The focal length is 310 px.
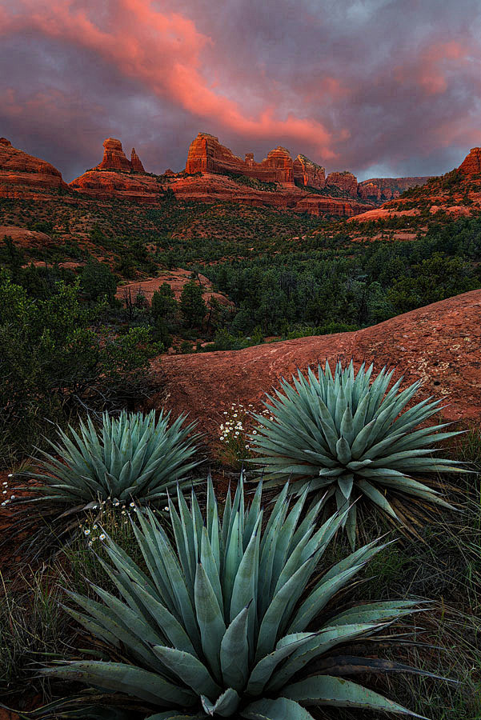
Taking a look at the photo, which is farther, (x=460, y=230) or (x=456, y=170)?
(x=456, y=170)

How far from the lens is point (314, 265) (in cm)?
3400

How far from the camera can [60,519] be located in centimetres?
273

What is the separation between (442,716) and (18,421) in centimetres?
515

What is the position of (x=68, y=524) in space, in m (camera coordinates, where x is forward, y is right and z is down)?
(2.62, -1.43, 1.37)

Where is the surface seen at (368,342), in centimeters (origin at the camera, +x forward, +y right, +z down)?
(543, 221, -30)

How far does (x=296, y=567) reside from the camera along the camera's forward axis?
1.46 m

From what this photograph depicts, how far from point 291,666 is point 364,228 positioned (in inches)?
2175

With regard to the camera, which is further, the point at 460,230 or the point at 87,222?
the point at 87,222

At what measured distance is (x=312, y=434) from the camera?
2.90m

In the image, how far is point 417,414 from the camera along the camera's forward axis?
2.99 meters

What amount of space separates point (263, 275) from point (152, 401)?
28382 mm

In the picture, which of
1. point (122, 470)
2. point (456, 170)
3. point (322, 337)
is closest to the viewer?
point (122, 470)

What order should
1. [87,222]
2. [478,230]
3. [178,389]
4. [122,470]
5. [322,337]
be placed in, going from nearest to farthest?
[122,470], [178,389], [322,337], [478,230], [87,222]

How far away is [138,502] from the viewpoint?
8.56 ft

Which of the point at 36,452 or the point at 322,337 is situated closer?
the point at 36,452

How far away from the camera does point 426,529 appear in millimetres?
2230

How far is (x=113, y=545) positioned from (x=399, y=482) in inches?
82.4

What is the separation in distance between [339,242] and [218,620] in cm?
5127

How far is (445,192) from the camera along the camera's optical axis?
49906mm

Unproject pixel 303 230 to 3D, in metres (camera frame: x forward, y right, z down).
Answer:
(68.12, 13.69, -27.98)

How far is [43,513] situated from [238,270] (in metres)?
37.9

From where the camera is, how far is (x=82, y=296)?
903 inches
